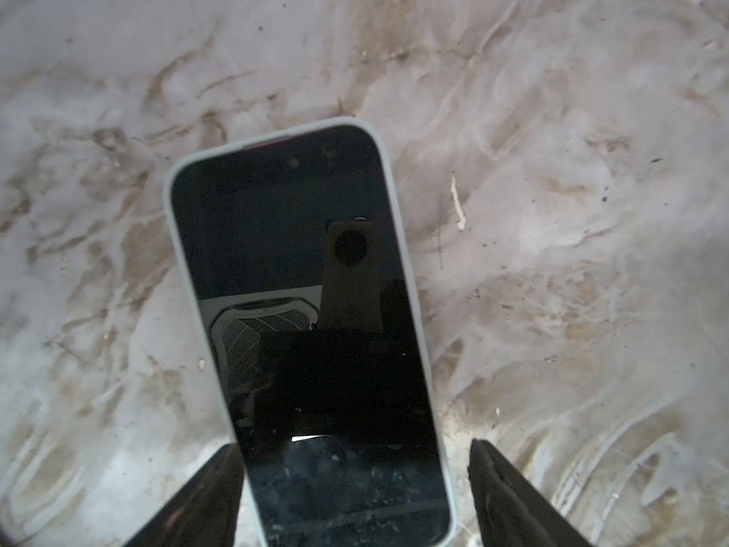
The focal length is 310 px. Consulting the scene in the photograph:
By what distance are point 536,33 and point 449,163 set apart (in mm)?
50

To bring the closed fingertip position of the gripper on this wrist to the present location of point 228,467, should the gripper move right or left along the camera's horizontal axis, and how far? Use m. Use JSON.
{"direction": "left", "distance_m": 0.034}

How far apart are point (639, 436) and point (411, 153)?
0.138m

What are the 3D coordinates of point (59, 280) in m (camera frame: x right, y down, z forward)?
(-0.111, 0.002, 0.109)

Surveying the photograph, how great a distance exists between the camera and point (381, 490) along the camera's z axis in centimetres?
11.5

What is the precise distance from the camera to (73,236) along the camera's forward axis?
109 millimetres

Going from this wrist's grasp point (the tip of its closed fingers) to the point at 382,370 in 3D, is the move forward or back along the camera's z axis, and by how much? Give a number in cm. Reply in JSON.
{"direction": "forward", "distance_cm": 2.1}

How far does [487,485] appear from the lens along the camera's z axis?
0.080 meters

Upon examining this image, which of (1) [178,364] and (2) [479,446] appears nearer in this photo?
(2) [479,446]

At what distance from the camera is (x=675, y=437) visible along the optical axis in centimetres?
12.5

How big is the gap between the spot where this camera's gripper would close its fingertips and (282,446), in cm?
3.5

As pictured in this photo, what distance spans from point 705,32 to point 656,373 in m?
0.115

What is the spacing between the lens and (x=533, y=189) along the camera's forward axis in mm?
115

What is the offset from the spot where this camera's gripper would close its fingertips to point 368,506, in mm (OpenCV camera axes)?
(5, 29, 23)

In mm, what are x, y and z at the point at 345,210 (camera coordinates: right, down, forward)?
(-7, -20, 109)

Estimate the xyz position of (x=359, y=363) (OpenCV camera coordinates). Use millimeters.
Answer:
(-2, 31, 112)

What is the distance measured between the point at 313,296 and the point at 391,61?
0.267ft

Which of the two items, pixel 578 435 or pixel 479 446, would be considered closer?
pixel 479 446

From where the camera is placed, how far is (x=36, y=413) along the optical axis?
112 mm

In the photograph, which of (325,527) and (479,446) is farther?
(325,527)

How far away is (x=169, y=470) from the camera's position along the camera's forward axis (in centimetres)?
11.6

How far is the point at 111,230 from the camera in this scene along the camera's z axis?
0.109 meters

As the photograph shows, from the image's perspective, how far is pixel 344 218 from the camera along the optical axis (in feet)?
0.359

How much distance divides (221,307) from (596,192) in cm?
14.3

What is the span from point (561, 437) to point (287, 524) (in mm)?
113
